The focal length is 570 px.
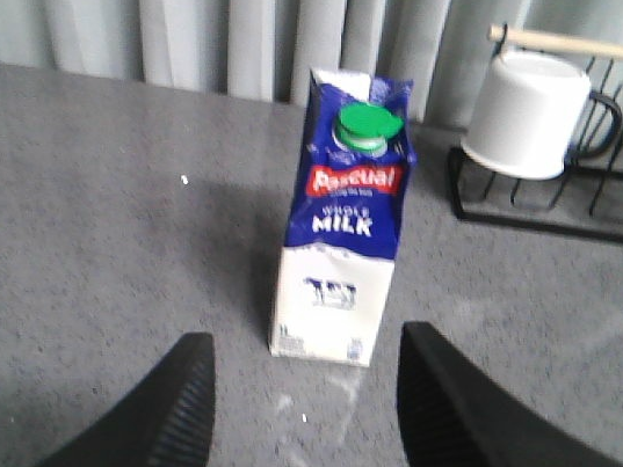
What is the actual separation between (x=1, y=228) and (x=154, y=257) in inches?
5.31

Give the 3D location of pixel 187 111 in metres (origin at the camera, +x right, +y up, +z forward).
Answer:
(-0.150, 0.147, 0.688)

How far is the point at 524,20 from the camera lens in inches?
25.71

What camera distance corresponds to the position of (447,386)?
89 millimetres

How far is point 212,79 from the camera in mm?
744

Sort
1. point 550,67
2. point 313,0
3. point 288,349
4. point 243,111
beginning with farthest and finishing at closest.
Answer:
point 243,111 → point 313,0 → point 550,67 → point 288,349

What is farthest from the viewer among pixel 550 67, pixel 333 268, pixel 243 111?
pixel 243 111

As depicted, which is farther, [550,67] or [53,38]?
[53,38]

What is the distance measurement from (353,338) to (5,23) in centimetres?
61.7

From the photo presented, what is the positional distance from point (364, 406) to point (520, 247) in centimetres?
25.3

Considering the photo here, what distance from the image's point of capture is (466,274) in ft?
1.701

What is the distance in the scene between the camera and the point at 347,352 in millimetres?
415

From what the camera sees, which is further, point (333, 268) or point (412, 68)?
point (412, 68)

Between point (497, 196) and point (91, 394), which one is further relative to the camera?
point (497, 196)

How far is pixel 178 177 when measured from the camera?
58.2 centimetres

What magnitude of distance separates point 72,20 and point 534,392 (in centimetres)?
64.3

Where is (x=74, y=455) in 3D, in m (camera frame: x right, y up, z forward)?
(-0.030, -0.028, 0.074)

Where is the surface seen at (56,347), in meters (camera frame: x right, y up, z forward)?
(-0.181, -0.080, 0.413)

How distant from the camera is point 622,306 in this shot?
506mm

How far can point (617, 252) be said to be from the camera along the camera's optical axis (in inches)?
22.28

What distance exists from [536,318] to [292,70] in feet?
1.395

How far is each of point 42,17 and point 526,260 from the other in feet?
2.078

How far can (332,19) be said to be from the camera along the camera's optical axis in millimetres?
660
